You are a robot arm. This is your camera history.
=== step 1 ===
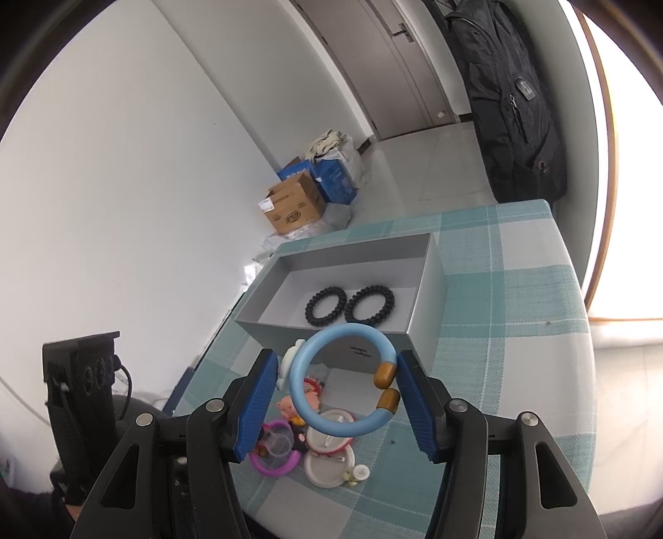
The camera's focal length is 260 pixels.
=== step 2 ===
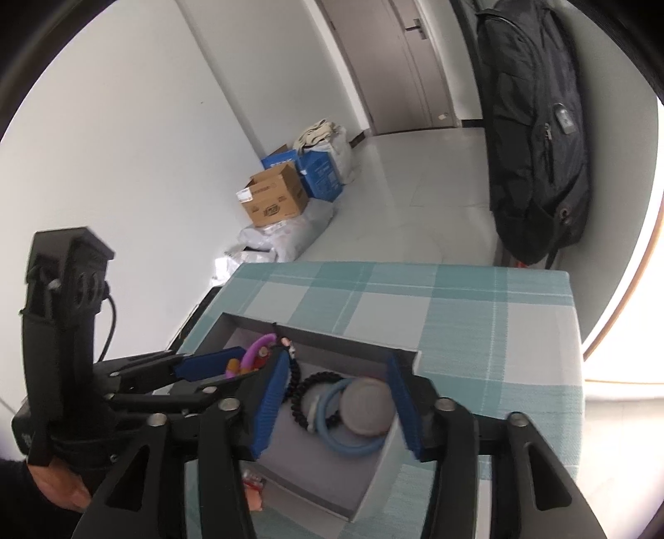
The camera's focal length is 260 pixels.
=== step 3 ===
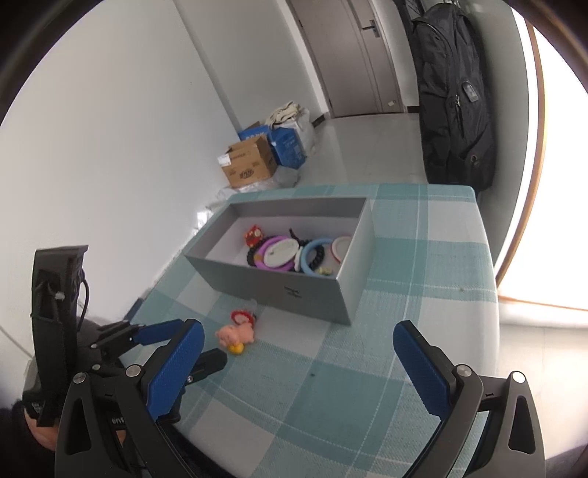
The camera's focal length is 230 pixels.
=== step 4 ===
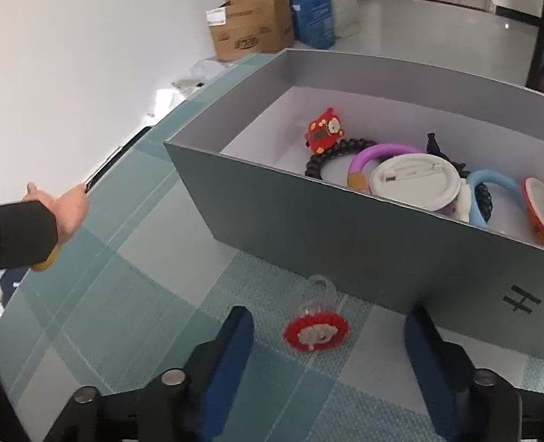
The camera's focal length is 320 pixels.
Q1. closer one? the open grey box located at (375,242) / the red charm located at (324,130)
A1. the open grey box

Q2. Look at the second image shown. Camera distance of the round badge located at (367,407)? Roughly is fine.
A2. 16 cm

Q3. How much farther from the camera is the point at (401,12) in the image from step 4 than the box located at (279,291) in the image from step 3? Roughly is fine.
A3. 140 cm

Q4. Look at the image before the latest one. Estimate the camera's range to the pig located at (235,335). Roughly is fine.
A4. 19 cm

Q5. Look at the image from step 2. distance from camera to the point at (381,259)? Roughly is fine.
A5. 94 cm

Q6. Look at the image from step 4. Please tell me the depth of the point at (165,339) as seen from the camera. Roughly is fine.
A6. 14 cm

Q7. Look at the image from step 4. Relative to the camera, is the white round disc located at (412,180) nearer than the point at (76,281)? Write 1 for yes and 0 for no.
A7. 1

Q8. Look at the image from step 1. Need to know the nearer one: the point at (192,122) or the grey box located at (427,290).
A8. the grey box located at (427,290)

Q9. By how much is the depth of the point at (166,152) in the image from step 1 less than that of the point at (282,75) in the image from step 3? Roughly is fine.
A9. 74 cm

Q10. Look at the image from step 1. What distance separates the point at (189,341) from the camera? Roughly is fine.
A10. 99 cm

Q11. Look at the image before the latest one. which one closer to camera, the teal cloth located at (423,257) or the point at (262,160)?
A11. the teal cloth located at (423,257)

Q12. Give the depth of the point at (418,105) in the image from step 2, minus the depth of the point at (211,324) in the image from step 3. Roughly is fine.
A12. 155 cm

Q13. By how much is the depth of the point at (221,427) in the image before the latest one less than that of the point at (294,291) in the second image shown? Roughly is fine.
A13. 16 cm

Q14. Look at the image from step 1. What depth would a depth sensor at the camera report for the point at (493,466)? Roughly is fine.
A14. 11 cm

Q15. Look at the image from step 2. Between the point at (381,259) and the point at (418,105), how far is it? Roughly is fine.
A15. 183 cm

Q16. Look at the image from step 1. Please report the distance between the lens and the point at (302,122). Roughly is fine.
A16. 156 cm

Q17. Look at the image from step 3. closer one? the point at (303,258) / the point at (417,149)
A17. the point at (303,258)

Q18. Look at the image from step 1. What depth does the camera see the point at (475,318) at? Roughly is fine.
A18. 19 cm

